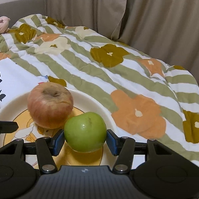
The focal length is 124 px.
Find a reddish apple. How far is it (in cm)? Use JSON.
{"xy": [50, 105], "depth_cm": 15.6}
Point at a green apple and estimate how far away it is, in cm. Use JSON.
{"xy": [85, 131], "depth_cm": 11.9}
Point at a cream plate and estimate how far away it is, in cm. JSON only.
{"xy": [4, 108], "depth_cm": 18.0}
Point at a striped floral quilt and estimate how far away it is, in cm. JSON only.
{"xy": [132, 75], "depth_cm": 60.5}
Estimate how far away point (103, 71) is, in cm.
65.2
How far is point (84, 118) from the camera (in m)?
0.126
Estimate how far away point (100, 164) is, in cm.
16.0
